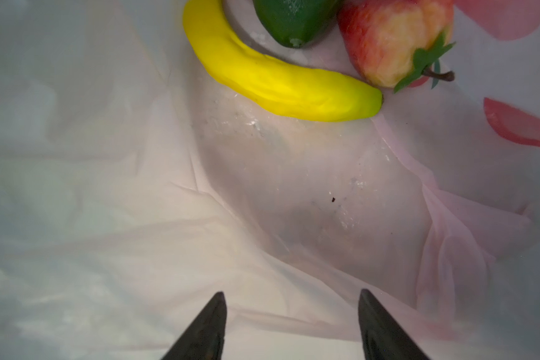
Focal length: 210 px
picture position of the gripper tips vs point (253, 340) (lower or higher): higher
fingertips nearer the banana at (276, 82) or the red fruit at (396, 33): banana
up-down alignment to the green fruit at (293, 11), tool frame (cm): 11.6 up
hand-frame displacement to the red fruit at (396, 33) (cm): 6.6 to the right; 10.4 up; 8.8 forward
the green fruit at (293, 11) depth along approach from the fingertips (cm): 10.2
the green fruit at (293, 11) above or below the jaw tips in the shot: above
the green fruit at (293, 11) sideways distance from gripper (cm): 0.3 to the right
